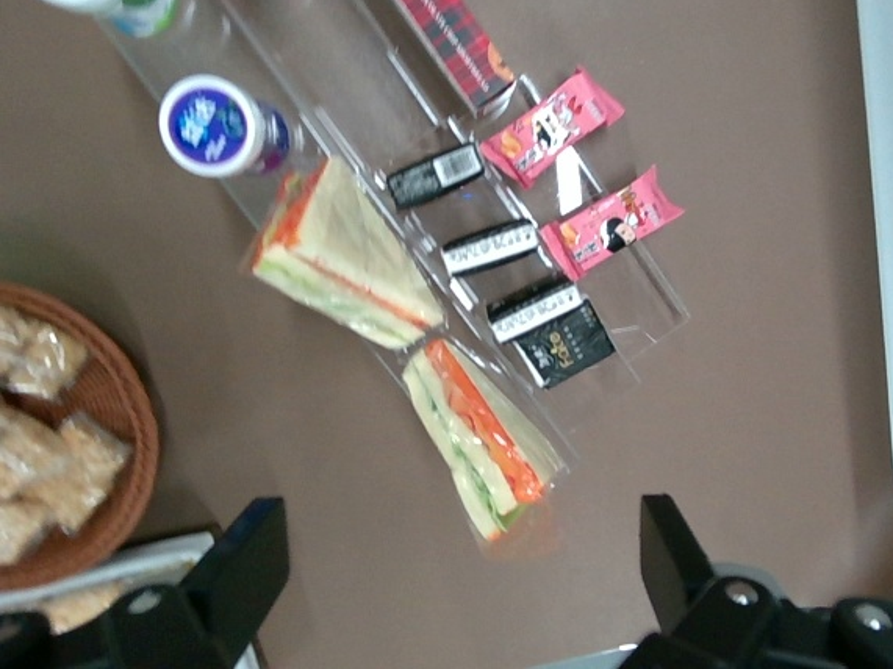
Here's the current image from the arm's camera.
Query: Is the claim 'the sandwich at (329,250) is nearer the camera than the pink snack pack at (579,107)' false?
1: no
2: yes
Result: 1: no
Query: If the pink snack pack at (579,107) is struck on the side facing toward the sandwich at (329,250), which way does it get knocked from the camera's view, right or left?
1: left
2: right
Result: 2: right
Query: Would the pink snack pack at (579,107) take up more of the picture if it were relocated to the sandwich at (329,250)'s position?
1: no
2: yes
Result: 2: yes
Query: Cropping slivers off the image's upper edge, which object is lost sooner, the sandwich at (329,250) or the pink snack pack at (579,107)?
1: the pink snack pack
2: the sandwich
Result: 1: the pink snack pack
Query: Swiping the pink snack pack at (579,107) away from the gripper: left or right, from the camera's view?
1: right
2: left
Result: 1: right
